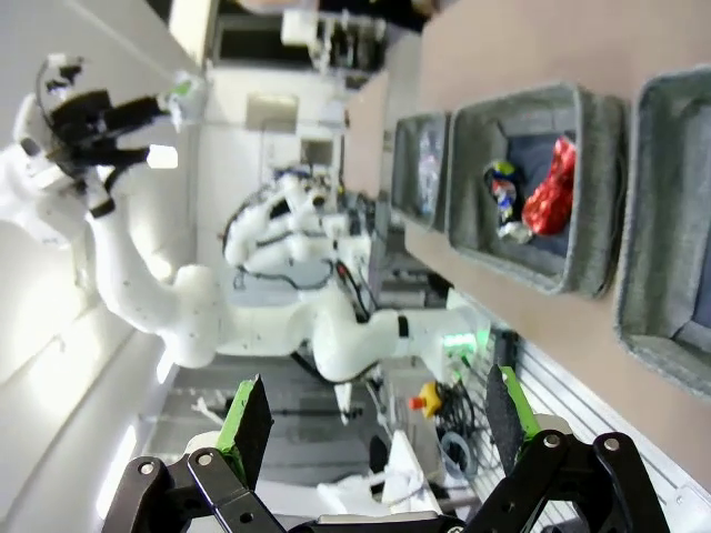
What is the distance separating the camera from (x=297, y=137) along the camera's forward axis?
5399 mm

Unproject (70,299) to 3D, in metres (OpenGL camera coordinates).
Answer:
(-1.819, -0.149, -2.175)

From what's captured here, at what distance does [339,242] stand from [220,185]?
391.9cm

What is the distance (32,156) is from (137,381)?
3.484 meters

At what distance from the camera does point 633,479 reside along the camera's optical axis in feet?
0.235

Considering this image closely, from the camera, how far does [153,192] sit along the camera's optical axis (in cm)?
376.2

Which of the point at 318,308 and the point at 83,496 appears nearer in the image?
the point at 318,308

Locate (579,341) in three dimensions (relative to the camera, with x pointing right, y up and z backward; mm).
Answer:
(270, -78, -431)

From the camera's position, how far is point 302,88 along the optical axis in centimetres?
522.8

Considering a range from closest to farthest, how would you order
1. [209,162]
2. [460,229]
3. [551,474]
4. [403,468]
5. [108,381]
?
[551,474] → [460,229] → [403,468] → [108,381] → [209,162]

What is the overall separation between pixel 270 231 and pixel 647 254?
2.090 m

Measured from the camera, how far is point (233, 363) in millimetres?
4996

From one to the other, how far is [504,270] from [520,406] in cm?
39.4

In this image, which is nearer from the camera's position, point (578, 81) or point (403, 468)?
point (578, 81)

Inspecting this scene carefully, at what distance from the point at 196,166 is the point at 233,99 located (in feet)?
3.504

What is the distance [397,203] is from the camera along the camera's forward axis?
37.83 inches

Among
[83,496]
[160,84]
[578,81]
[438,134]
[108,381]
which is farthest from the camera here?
[160,84]

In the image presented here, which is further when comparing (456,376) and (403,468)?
(403,468)

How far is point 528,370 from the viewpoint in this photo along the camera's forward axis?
2.452 feet

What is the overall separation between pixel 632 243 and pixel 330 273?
6.941 ft

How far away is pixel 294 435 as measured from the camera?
13.249ft

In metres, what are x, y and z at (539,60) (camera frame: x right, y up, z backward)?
(0.267, 0.310, -0.486)

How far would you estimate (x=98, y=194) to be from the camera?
0.468 metres
